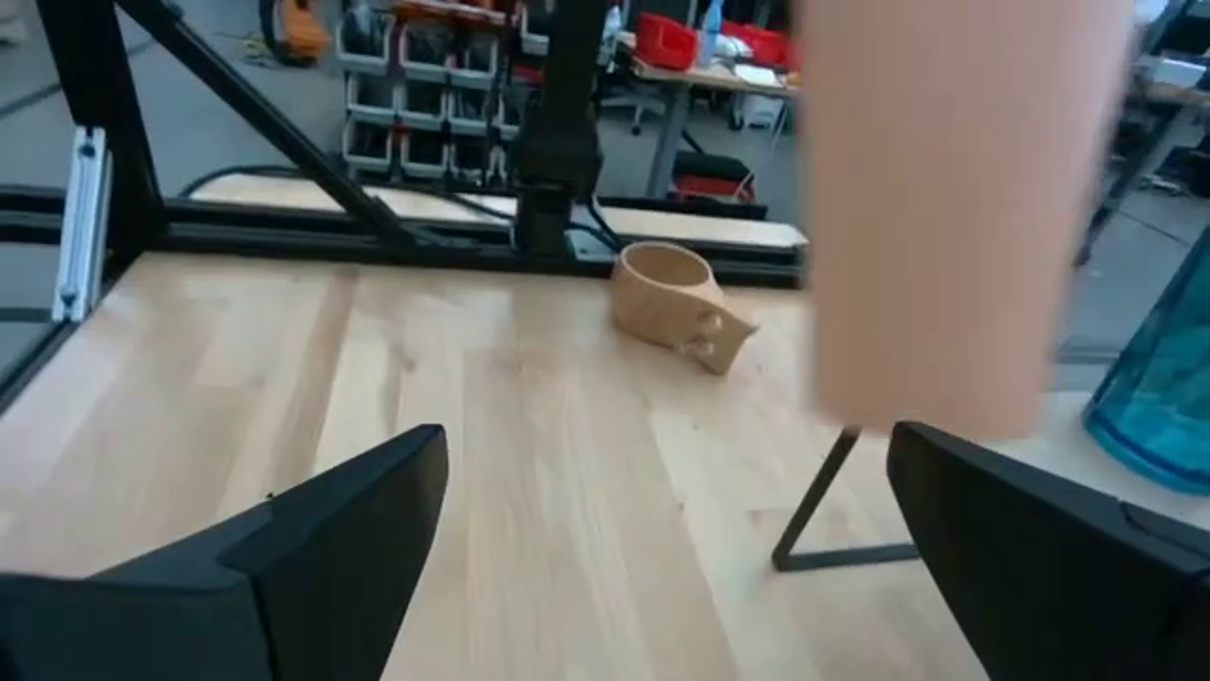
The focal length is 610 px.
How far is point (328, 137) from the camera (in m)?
2.929
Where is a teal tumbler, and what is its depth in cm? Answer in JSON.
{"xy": [1148, 407], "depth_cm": 28.3}
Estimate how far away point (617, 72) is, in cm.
220.0
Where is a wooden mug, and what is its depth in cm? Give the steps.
Location: (674, 313)
Opposite edges: (613, 271), (750, 334)
Size in the image = sqrt((750 - 613)^2 + (334 - 271)^2) = 151 px
Actual size ≈ 13.5 cm
Distance = focal length * actual size / size in the image = 610 * 13.5 / 151 = 54.5 cm
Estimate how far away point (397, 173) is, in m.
2.121
